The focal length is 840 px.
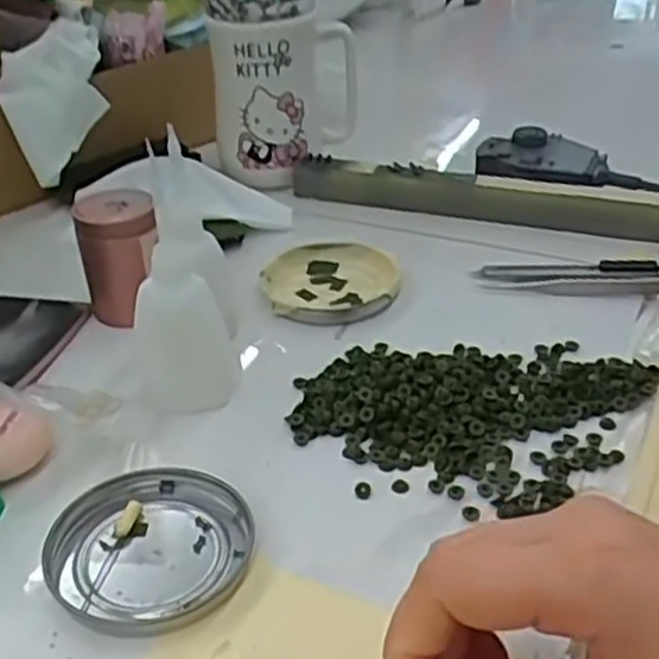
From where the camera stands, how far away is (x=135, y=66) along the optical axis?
625 mm

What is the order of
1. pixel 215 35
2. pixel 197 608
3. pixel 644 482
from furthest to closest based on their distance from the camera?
pixel 215 35 > pixel 644 482 > pixel 197 608

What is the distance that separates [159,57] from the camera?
0.63 meters

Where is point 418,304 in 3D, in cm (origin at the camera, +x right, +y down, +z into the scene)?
(5.0, -1.4, 47.9)

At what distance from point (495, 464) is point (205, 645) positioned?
0.15 m

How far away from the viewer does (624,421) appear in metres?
0.39

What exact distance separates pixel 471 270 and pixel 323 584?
251 mm

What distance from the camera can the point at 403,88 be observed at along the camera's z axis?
1.22 metres

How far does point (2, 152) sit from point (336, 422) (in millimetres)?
335

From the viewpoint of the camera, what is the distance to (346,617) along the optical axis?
0.30 metres

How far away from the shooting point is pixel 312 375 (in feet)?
1.40

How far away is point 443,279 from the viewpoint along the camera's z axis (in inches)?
19.61

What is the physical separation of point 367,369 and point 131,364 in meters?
0.11

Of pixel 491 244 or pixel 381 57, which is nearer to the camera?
pixel 491 244

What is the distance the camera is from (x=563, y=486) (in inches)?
13.91

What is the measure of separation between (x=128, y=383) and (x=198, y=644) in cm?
14.4

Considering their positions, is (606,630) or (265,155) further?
(265,155)

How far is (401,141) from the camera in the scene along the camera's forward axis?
1.29 meters

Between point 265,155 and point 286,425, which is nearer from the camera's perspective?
point 286,425

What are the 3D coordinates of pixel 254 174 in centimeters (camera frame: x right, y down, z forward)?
(-5.4, -11.0, 61.3)

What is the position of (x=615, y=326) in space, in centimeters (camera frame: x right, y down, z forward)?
(15.5, -0.1, 46.0)

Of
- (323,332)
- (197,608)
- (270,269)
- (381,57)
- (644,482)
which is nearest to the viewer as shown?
(197,608)

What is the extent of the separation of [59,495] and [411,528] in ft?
0.50
